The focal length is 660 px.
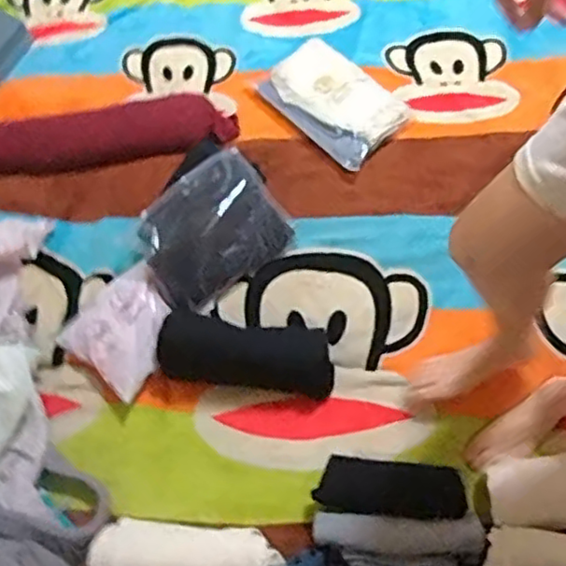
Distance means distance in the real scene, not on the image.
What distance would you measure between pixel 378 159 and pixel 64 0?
859 millimetres

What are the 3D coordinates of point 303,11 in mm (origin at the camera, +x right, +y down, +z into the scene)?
(44, -620, 1533)

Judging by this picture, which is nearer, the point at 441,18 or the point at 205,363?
the point at 205,363

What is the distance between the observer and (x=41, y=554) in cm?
96.9

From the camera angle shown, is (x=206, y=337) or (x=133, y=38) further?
(x=133, y=38)

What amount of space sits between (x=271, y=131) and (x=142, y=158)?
0.273 meters

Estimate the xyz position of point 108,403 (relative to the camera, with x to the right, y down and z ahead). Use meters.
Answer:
(-0.314, 0.218, 1.163)

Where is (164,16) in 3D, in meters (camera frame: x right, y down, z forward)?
(-0.276, -0.619, 1.539)

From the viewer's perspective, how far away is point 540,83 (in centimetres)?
141.2

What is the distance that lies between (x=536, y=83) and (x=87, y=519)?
48.11 inches

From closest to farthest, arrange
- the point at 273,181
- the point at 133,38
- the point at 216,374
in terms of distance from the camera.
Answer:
the point at 216,374, the point at 273,181, the point at 133,38

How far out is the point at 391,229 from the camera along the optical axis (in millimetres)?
1280

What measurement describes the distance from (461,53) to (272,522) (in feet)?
3.509

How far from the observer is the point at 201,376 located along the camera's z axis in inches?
46.43

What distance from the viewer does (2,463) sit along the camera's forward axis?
1.015m

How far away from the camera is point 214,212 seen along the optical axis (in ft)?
3.866

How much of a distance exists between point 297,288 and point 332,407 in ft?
0.762

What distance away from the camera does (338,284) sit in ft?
4.048

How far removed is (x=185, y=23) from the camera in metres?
1.522

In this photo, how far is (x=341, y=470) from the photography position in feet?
3.587

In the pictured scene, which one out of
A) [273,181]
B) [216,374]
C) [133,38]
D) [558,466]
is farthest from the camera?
[133,38]

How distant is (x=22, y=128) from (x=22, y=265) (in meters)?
0.338
